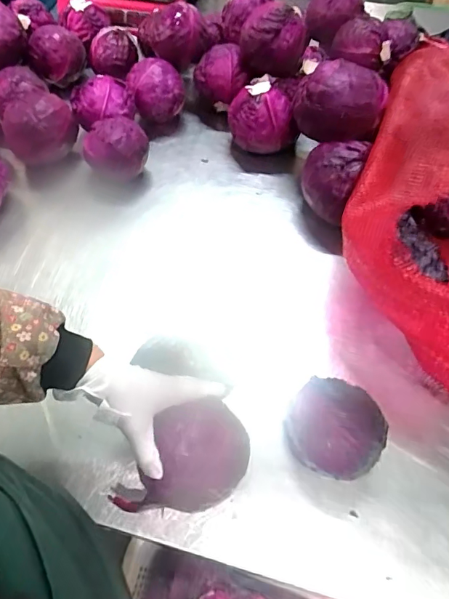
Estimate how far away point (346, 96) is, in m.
0.676
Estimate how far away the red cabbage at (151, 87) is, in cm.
90.3
